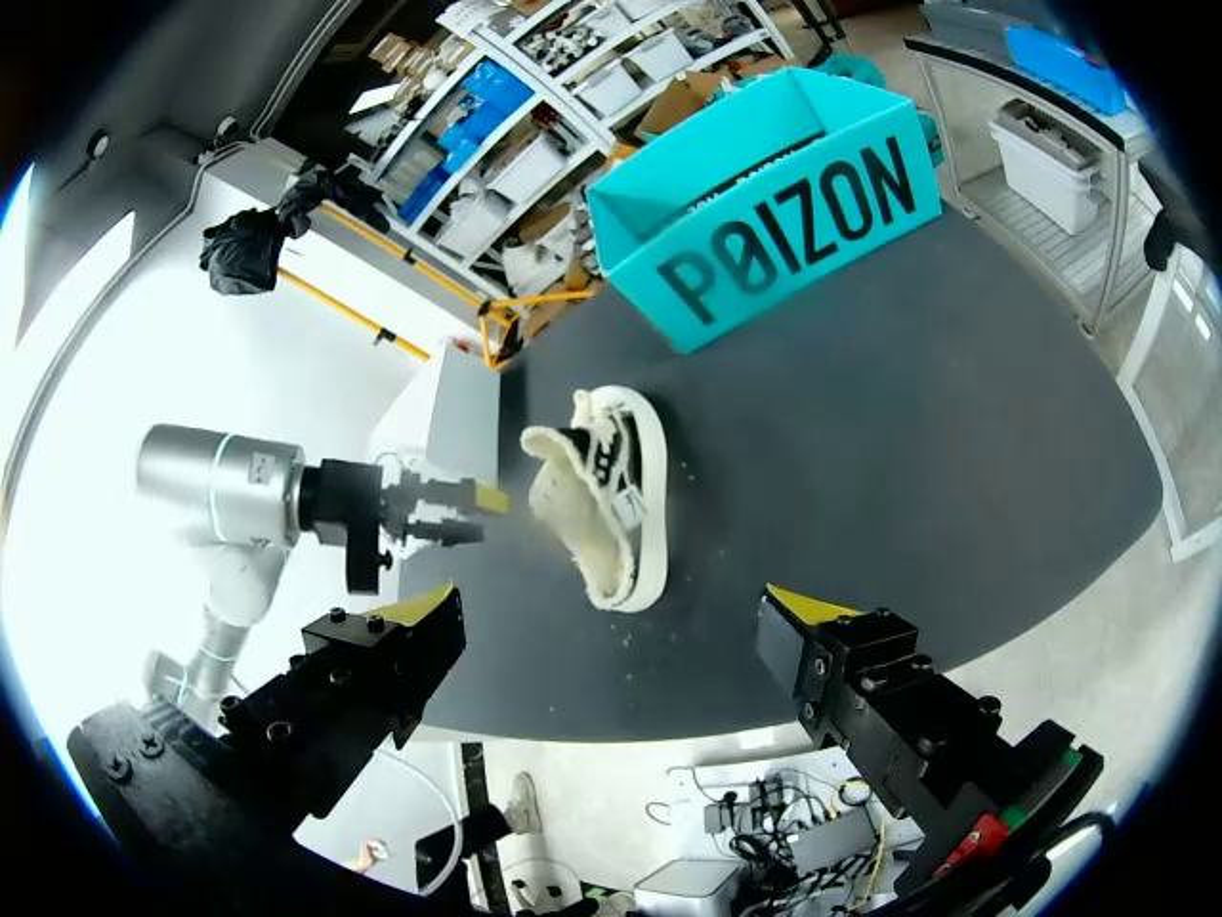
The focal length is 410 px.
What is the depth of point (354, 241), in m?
1.768
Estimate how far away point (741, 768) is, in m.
0.736
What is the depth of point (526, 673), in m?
0.453
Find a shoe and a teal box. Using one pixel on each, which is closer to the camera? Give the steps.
Shoe: pixel (600, 486), depth ≈ 36.4 cm
Teal box: pixel (799, 172), depth ≈ 28.1 cm
Compare the depths: 28.1 < 36.4
Closer to the camera: teal box
